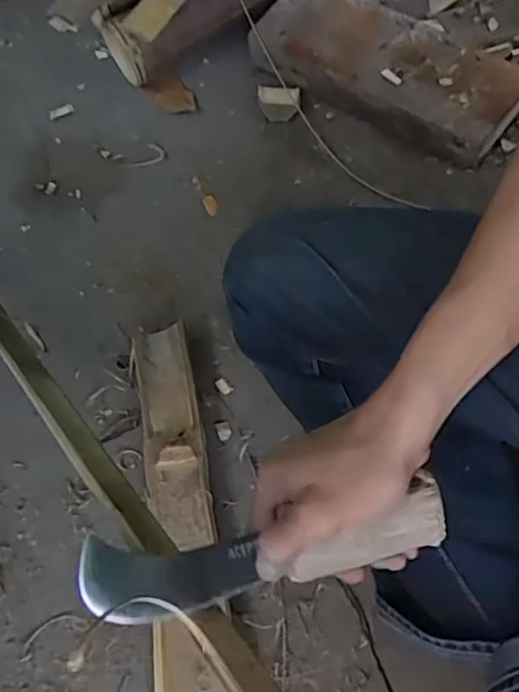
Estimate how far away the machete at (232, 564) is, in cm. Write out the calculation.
Edge pixels: (79, 587), (444, 515)
Real size ≈ 22.5 cm
Size in the image = sqrt((444 - 79)^2 + (587 - 515)^2) = 372 px
Focal length ≈ 630 px
Depth = focal length * real size / size in the image = 630 * 22.5 / 372 = 38.1 cm
